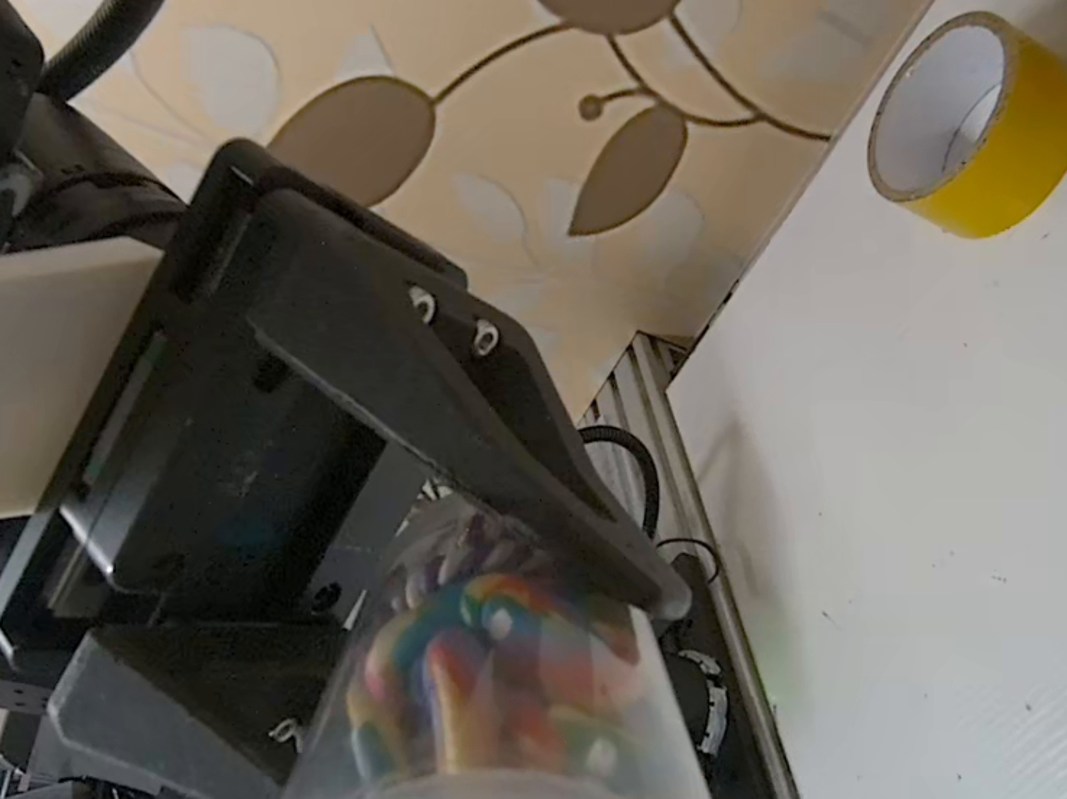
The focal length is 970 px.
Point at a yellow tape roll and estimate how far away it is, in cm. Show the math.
Position in the image: (979, 120)
Opposite edges: (895, 73), (1055, 185)
Size in pixels = √((1055 - 895)² + (185 - 73)²) = 195 px
Real size ≈ 10.0 cm
Depth = focal length · real size / size in pixels = 970 · 10.0 / 195 = 49.7 cm
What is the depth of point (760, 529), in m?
0.586
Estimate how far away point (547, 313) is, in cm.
77.1
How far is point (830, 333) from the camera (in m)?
0.573
